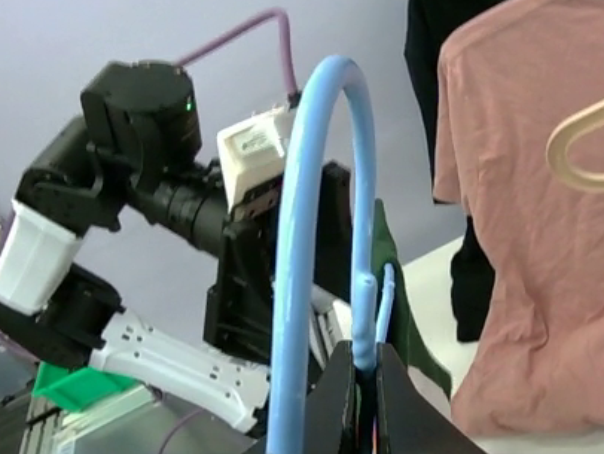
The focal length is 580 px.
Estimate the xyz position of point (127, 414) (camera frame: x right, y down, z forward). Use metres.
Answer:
(-0.296, 0.319, 1.006)

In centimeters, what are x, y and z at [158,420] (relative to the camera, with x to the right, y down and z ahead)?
(-23.2, 31.4, 95.5)

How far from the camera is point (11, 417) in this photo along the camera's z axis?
101.96 inches

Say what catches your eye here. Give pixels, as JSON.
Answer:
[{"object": "hanger", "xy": [295, 227]}]

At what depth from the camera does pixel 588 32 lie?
0.511m

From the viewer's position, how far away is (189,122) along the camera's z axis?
406 millimetres

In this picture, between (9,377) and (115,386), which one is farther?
(9,377)

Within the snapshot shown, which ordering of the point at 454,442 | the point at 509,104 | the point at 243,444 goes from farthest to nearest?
the point at 243,444 > the point at 509,104 > the point at 454,442

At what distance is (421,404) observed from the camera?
0.312 feet

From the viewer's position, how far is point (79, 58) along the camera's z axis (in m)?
0.751

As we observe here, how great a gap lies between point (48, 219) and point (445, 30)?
1.464 ft

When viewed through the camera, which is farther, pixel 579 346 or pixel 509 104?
pixel 579 346

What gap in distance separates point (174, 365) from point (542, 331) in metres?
0.442

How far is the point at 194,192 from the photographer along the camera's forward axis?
0.414m

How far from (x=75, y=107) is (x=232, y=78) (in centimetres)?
19.9

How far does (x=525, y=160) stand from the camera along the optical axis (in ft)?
2.018

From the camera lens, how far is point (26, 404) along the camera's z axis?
102.94 inches

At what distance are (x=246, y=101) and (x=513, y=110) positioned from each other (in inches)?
14.36
